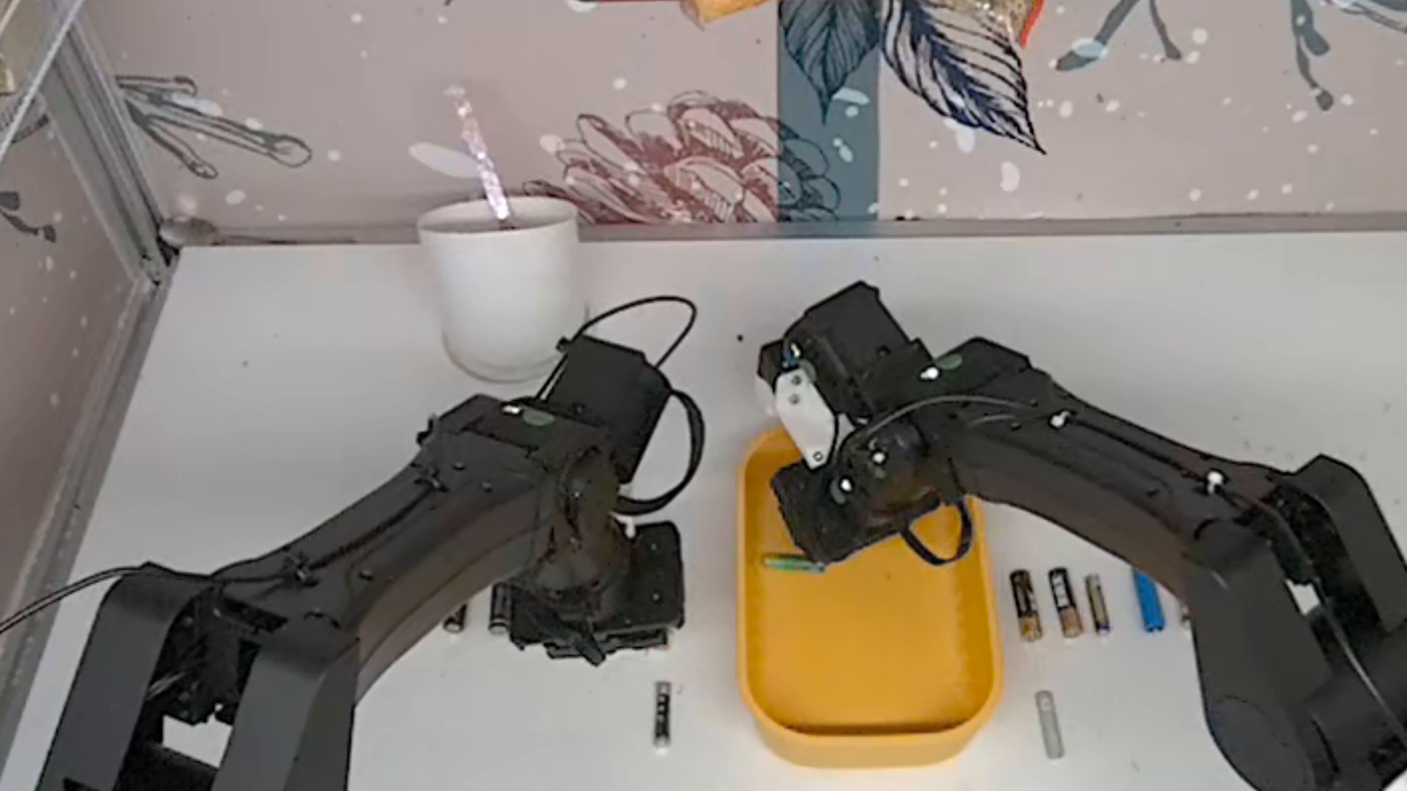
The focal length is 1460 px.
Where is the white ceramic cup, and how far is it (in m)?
(504, 290), 1.082 m
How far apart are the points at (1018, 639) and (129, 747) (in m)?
0.625
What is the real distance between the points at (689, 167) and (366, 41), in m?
0.281
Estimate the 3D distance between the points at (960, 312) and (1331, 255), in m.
0.330
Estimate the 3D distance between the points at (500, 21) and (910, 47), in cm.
32.5
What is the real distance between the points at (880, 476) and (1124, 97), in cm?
55.4
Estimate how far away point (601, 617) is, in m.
0.830
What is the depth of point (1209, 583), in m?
0.601
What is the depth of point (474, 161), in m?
1.115
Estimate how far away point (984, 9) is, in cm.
91.3
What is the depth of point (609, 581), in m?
0.808
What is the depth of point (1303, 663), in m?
0.610
